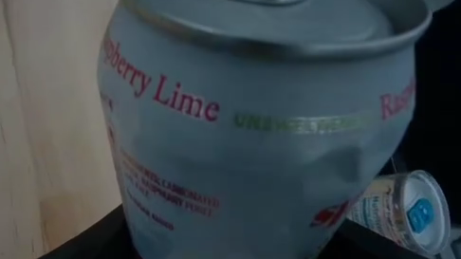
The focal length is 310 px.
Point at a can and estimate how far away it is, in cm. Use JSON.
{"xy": [257, 84], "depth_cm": 5.0}
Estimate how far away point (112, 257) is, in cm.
7.4
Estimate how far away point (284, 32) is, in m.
0.050
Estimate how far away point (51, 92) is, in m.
0.229
